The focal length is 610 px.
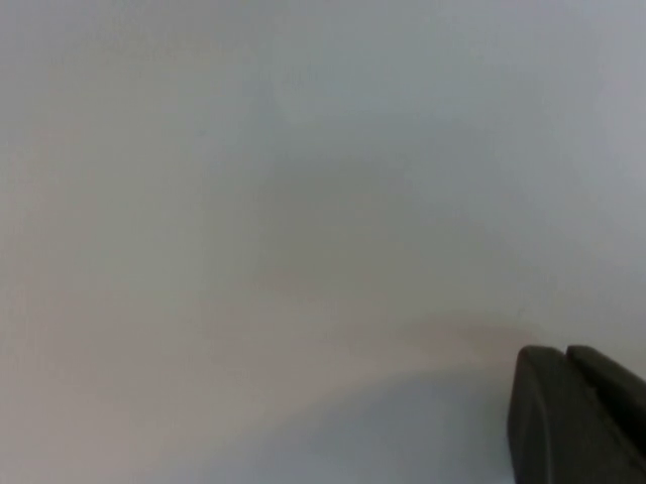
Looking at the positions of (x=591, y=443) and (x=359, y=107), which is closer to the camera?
(x=591, y=443)

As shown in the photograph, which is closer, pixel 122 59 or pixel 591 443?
pixel 591 443

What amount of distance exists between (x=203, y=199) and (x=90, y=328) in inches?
1.66

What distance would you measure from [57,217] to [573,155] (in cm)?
12.9

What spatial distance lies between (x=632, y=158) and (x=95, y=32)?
0.138 metres

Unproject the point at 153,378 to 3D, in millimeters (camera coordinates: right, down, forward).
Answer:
(-40, 31, 147)

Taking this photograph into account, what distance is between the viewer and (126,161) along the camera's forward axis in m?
0.155

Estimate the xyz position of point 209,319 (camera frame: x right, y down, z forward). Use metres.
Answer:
(-0.027, 0.017, 0.148)

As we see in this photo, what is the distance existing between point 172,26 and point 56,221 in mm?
58

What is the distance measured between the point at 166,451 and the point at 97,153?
0.076 meters

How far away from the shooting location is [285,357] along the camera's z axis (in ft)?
0.486

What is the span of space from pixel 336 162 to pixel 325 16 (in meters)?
0.037

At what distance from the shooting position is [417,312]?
147mm

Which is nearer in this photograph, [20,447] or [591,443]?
[591,443]

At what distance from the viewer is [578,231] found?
146 mm

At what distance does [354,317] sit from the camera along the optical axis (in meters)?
0.148

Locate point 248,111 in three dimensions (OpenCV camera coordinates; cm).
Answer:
(-1.8, -3.5, 15.3)

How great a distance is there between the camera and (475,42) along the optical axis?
15.2 cm

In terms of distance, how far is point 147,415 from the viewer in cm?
14.6

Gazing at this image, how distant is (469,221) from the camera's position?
148 mm

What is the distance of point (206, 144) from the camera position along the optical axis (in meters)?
0.155
